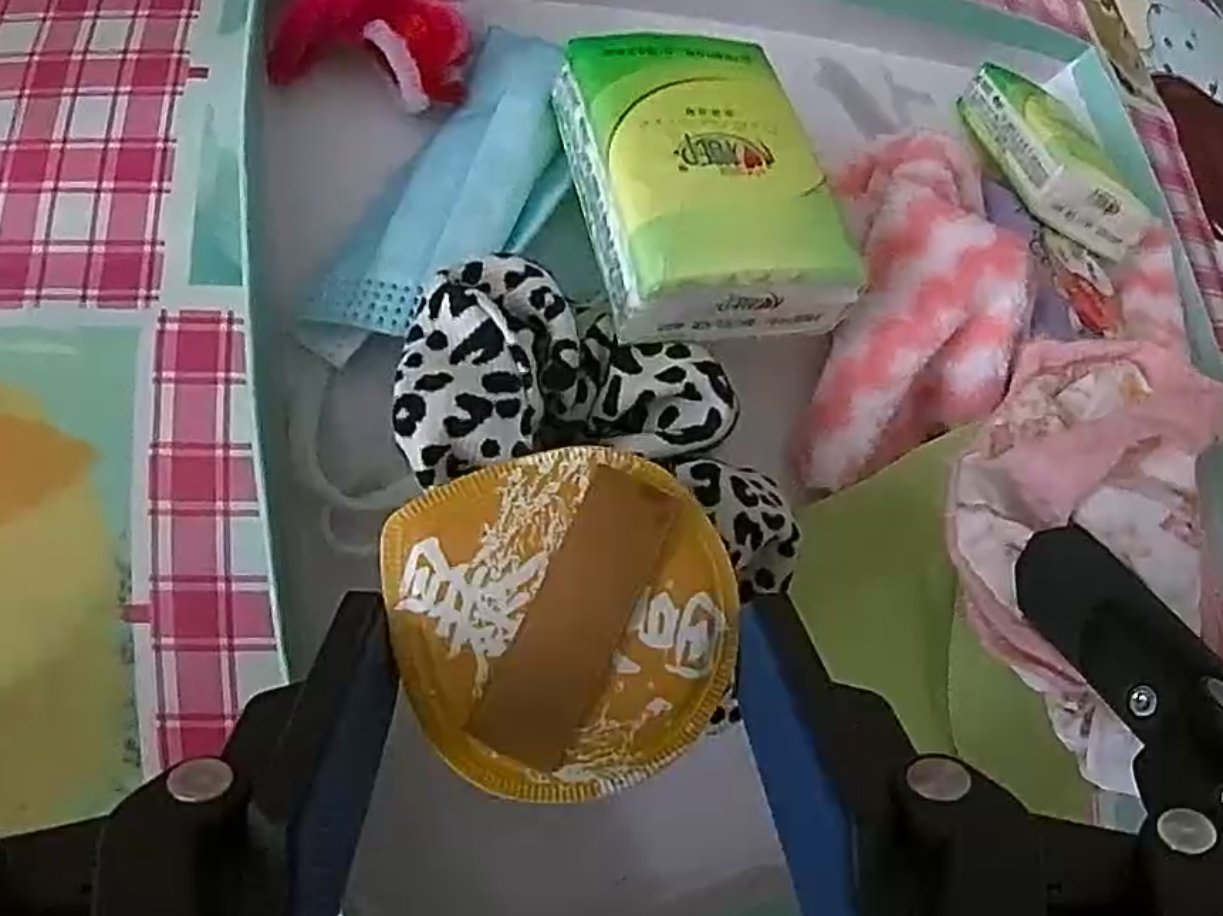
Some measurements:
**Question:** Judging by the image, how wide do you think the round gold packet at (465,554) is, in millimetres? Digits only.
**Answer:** 48

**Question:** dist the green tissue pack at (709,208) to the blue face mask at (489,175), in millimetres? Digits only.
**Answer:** 48

